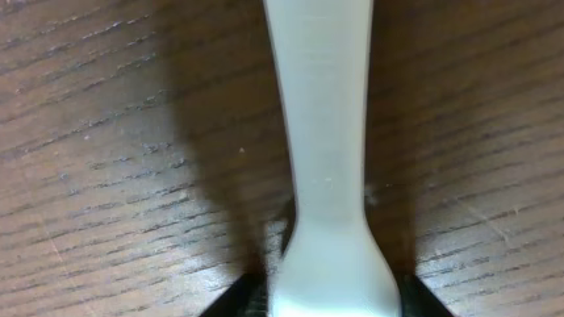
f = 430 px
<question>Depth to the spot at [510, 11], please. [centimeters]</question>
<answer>6.4 centimeters.</answer>
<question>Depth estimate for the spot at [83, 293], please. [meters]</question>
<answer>0.104 meters.</answer>
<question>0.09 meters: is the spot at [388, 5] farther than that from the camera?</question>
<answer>No.</answer>
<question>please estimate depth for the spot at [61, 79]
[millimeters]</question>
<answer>79 millimeters.</answer>
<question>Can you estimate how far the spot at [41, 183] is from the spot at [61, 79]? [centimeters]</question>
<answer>2.4 centimeters.</answer>
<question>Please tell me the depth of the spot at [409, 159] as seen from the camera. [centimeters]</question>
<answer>7.8 centimeters.</answer>
